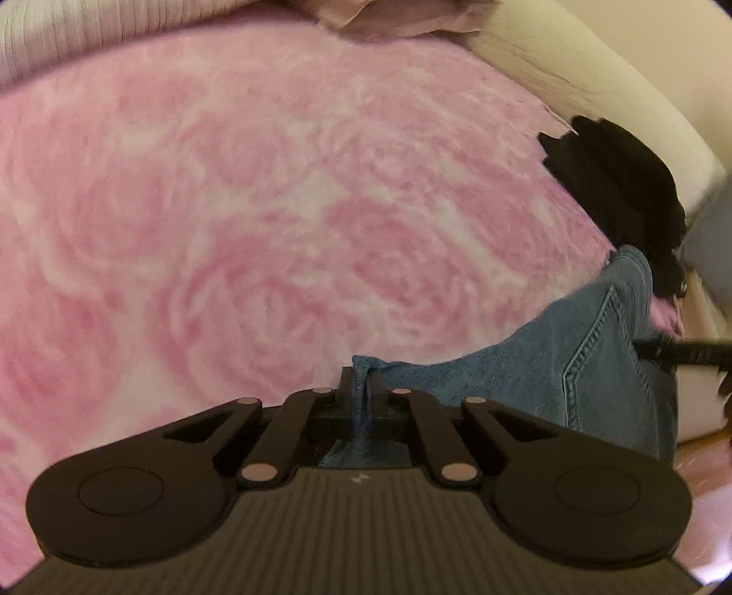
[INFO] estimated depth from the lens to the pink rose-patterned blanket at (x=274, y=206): 22.7 cm
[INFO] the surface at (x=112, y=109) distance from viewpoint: 22.2 cm
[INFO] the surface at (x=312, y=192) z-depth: 24.6 cm
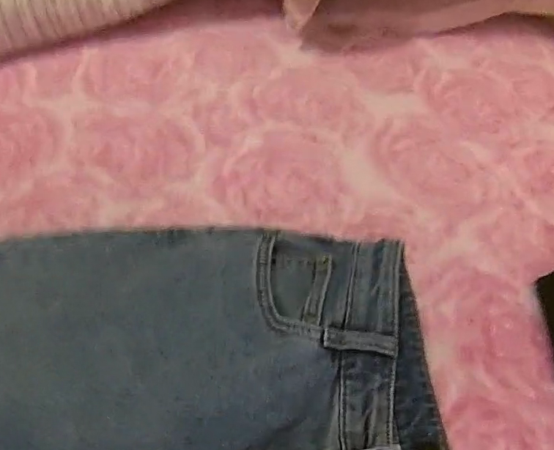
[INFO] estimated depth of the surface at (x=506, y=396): 35.4 cm
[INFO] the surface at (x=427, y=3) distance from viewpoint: 64.4 cm
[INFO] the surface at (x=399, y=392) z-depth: 34.4 cm
